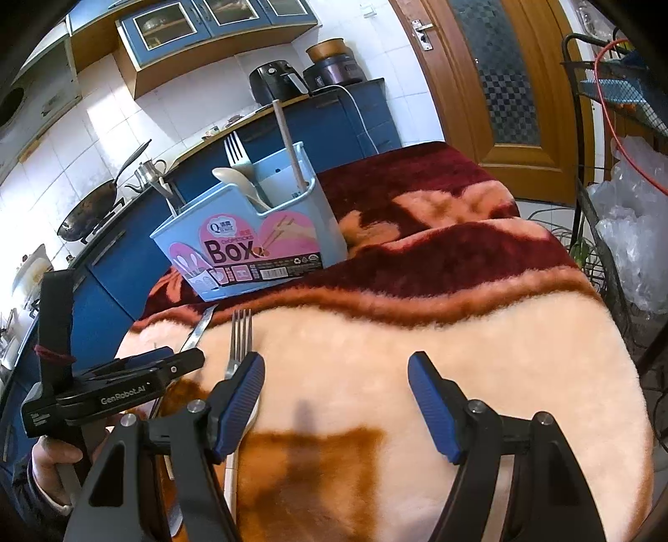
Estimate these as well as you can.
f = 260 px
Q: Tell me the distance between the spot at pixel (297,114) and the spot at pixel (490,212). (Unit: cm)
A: 95.6cm
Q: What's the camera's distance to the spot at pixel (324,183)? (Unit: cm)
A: 41.8cm
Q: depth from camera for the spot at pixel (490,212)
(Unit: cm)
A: 20.6cm
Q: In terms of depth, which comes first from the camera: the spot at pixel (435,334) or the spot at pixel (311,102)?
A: The spot at pixel (435,334)
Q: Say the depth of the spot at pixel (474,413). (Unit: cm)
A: 6.8cm
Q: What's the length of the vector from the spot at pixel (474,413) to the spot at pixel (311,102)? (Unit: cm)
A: 117.4cm
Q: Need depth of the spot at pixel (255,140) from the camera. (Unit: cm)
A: 77.7cm
